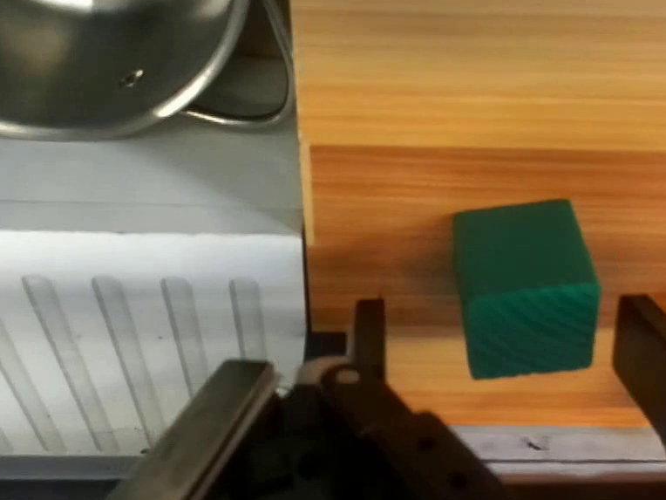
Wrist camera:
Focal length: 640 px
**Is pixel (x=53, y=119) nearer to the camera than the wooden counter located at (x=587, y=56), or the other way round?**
the wooden counter located at (x=587, y=56)

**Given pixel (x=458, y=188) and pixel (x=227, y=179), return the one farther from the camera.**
pixel (x=227, y=179)

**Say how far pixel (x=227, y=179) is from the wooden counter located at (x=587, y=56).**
9.8 cm

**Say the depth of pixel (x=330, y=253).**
16.4 cm

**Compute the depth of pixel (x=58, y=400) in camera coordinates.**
20.9 cm

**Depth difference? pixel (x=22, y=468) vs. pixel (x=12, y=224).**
6.1 cm

